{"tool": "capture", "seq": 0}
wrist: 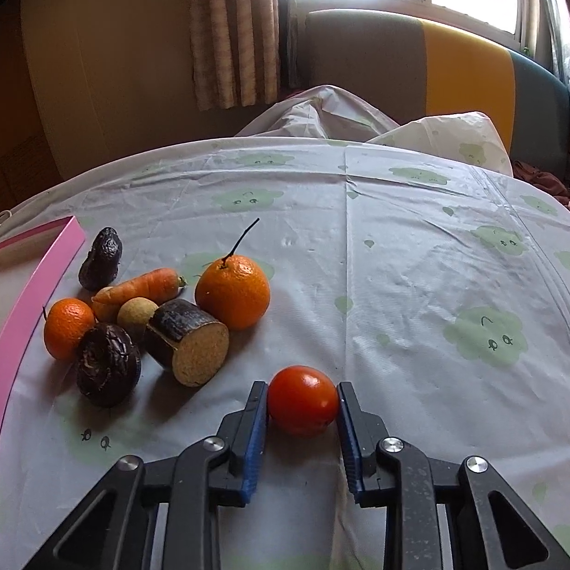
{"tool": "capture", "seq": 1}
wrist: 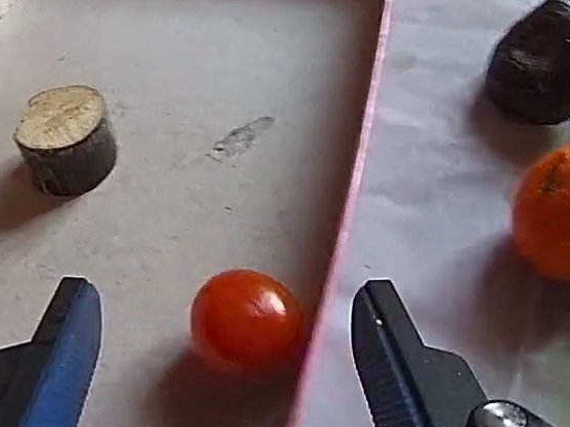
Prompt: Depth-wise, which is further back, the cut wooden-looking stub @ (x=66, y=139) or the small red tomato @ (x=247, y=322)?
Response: the cut wooden-looking stub

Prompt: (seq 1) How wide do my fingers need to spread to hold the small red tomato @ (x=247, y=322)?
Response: 3.0cm

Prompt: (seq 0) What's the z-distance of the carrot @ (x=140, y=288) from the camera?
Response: 15.0cm

